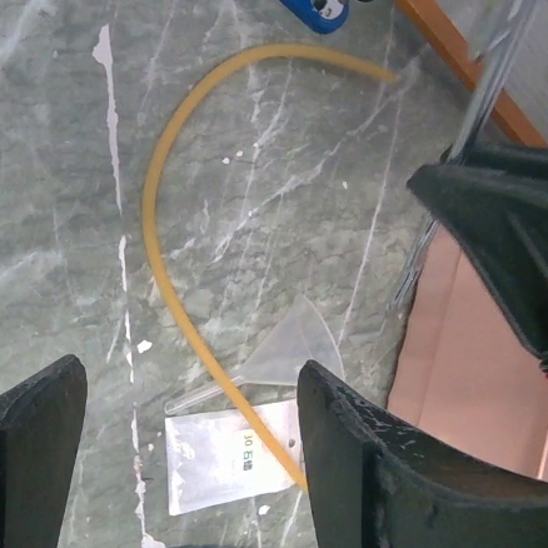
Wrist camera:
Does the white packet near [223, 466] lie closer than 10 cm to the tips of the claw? Nope
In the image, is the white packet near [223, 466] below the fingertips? Yep
